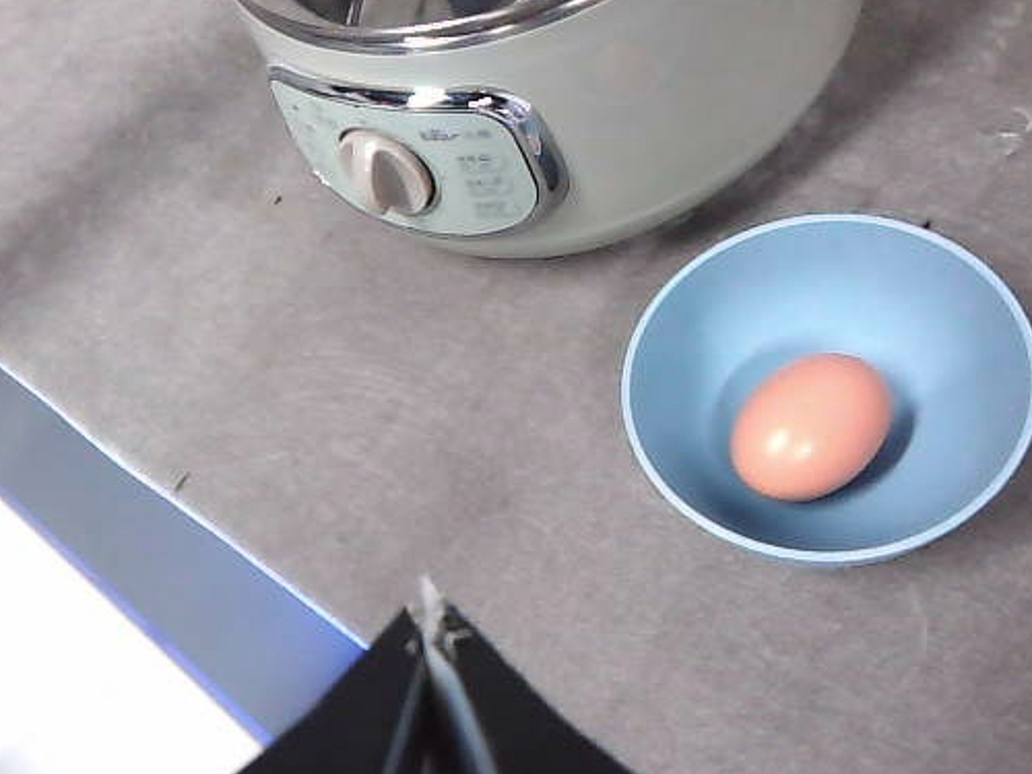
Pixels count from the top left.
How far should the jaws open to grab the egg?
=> ~5.7 centimeters
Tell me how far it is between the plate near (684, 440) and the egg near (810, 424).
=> ~4.4 centimeters
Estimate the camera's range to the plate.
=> ~33.3 centimeters
